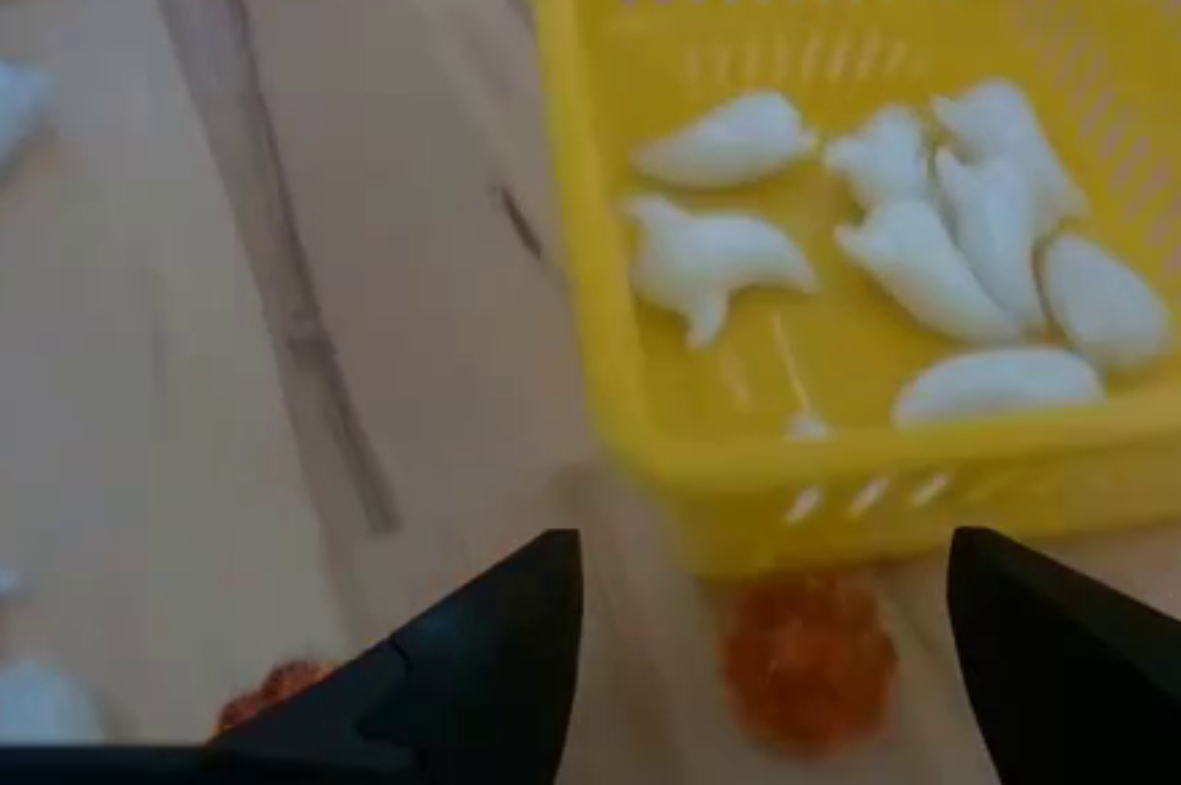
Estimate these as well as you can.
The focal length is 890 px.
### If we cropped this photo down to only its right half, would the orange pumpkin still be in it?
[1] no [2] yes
2

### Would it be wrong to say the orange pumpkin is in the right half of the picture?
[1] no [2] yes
1

